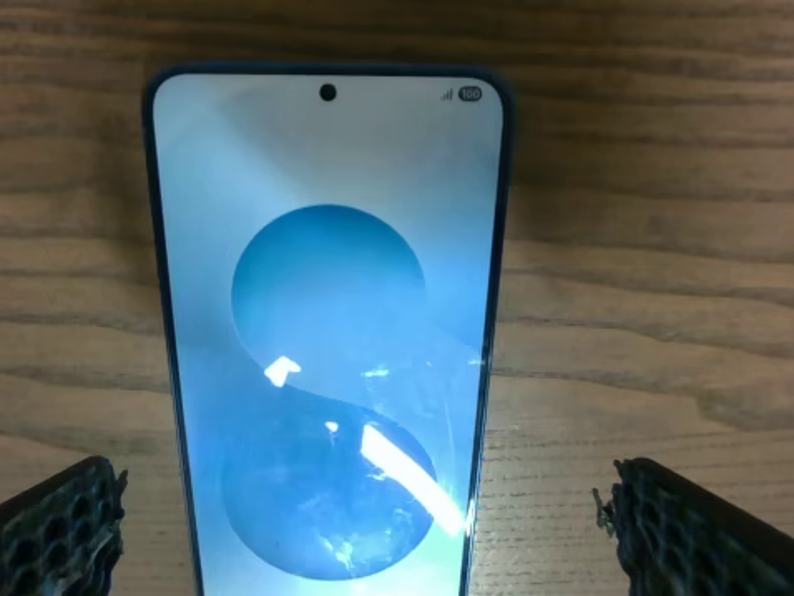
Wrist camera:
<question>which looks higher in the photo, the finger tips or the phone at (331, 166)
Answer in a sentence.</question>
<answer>In the photo, the phone at (331, 166) appears higher than the finger tips.</answer>
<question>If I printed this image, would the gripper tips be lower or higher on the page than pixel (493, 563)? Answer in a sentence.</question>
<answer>The gripper tips are higher in the image.</answer>
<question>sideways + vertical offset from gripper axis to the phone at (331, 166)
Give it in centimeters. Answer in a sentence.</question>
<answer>Centering the claw on the phone at (331, 166) means moving it 0.6 cm left and 4.8 cm up.</answer>
